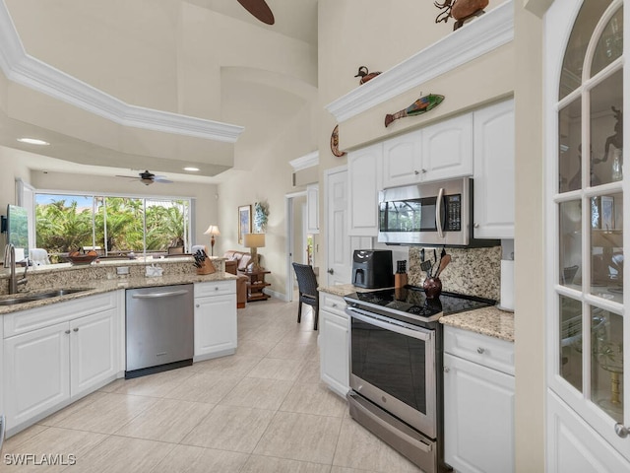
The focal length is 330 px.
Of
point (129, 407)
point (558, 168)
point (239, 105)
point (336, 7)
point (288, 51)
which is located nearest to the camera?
point (558, 168)

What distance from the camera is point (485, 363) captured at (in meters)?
1.65

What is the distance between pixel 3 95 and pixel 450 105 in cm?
306

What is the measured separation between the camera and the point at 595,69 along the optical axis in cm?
99

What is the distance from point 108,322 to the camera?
305cm

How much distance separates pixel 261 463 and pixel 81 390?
5.88ft

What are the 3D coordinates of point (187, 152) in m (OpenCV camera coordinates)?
(-1.46, -0.97, 3.78)

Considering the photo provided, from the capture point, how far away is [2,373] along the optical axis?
220 centimetres

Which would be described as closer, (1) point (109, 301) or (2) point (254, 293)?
(1) point (109, 301)

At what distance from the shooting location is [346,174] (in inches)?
136

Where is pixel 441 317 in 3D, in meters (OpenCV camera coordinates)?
(0.72, 0.46, 1.86)

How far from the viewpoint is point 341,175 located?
3.58 metres

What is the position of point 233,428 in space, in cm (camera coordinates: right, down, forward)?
(-59, 139, 239)

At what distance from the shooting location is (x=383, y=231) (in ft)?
8.52

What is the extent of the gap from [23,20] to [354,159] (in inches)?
115

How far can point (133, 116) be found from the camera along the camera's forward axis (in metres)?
3.40

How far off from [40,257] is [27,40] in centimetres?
251

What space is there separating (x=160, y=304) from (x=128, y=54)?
257cm

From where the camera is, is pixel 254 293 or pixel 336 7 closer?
pixel 336 7

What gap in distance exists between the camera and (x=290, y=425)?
2.42m

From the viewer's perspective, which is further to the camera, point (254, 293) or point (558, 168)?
point (254, 293)

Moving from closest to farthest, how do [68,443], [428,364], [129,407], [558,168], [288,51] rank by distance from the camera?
[558,168] < [428,364] < [68,443] < [129,407] < [288,51]

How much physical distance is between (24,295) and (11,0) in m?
2.33
